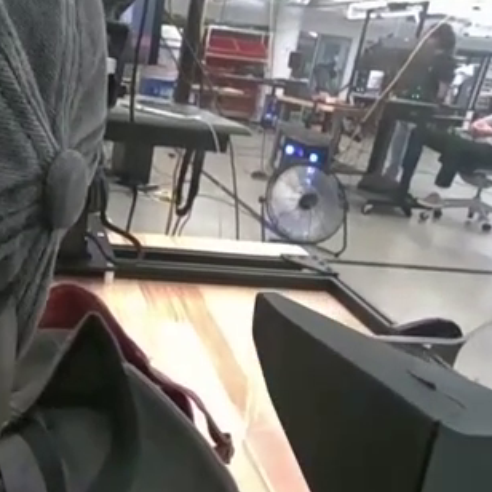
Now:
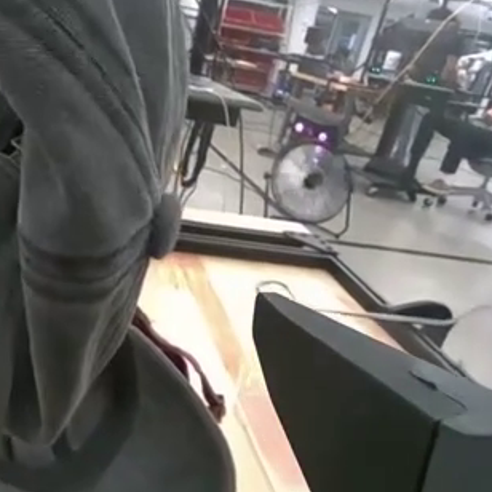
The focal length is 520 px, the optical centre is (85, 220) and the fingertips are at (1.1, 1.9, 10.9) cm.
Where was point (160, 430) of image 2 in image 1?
[164, 474]
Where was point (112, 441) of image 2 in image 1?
out of view
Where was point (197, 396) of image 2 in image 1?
[200, 436]
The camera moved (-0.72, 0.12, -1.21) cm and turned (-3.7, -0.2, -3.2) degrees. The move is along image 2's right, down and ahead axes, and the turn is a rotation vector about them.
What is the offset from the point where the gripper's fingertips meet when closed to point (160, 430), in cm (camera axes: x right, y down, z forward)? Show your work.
Match in image 1: (164, 474)
Lens distortion: small
Without the rotation = (164, 474) rotated by (3.7, 0.2, 3.2) degrees = (151, 438)
Shift in x = 151 − 160 = -9 px, too small to triangulate
Depth by eye ≈ 33.4 cm
Right of the camera = (x − centre x) × depth / focal length = (160 − 85) × 33.4 / 520 = 4.8 cm
Down from the camera = (y − centre y) × depth / focal length = (430 − 220) × 33.4 / 520 = 13.5 cm
Offset = (right, down, depth) − fingertips = (4.8, 13.5, 33.4) − (1.1, 1.9, 10.9) = (3.7, 11.6, 22.5) cm
Between the fingers? no
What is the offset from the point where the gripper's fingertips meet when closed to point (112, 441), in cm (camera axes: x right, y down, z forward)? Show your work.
Match in image 1: out of view, so can't triangulate
Depth by eye ≈ 33.9 cm
Right of the camera = (x − centre x) × depth / focal length = (112 − 85) × 33.9 / 520 = 1.8 cm
Down from the camera = (y − centre y) × depth / focal length = (441 − 220) × 33.9 / 520 = 14.4 cm
Offset = (right, down, depth) − fingertips = (1.8, 14.4, 33.9) − (1.1, 1.9, 10.9) = (0.7, 12.5, 23.0) cm
Between the fingers? no
